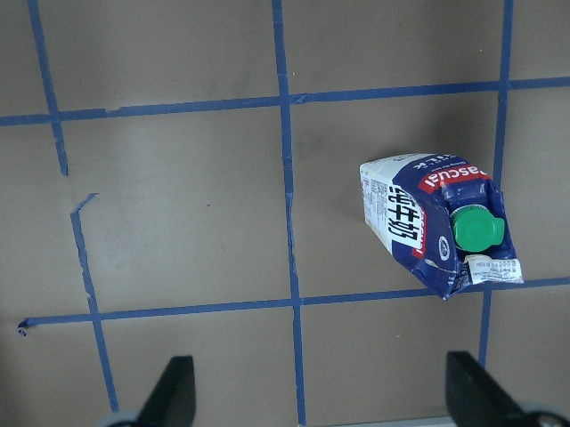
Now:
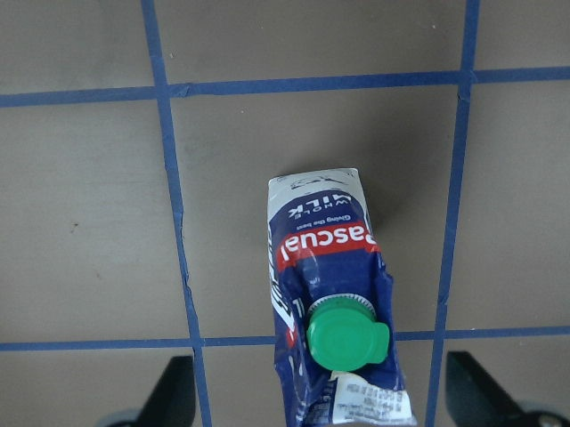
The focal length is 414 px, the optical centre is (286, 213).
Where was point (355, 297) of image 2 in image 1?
[479, 206]
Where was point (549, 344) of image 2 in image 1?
out of view
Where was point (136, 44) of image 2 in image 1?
[268, 65]
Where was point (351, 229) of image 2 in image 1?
[469, 168]
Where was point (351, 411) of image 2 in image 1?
[484, 275]
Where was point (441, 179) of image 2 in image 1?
[487, 160]
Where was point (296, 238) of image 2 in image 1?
[435, 175]
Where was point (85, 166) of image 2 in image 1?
[220, 158]
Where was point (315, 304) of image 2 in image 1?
[454, 212]
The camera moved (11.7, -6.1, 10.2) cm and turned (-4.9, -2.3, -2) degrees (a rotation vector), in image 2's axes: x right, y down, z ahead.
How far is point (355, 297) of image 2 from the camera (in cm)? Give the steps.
In image 1: (479, 206)
Lens distortion: small
Without the rotation = (479, 206) rotated by (4.9, 2.3, 2) degrees = (501, 177)
Shift in x = 501 - 355 = 146 px
Pixels from centre = 501 - 286 = 215 px
Depth = (focal length * move right - pixels from centre * move ahead) / shift = (414 * 11.7 - 215 * 10.2) / 146 = (4843.8 - 2193) / 146 = 2650.8 / 146 = 18.2 cm
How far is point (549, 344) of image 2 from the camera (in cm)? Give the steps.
In image 1: out of view, so can't triangulate
Depth by eye ~ 39.8 cm
